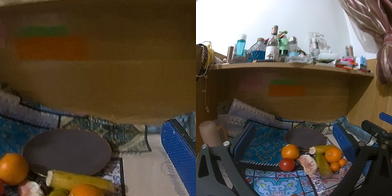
need distance pixel [136, 162] to the dark round plate at [67, 150]
[a] 3.1 inches
[b] 13.1 inches
[c] 1.5 inches
[d] 6.4 inches
d

Calculate the distance from pixel [19, 86] to pixel [143, 98].
[a] 13.9 inches
[b] 21.5 inches
a

what is distance of the dark round plate at [67, 150] to the camera
[a] 17.9 inches
[b] 26.5 inches
[c] 39.3 inches
a

Which is farther out, pixel [132, 144] or pixel [136, 162]?
[a] pixel [136, 162]
[b] pixel [132, 144]
b

i need the depth for pixel [19, 86]
[a] 21.6 inches
[b] 41.6 inches
[c] 80.3 inches
a

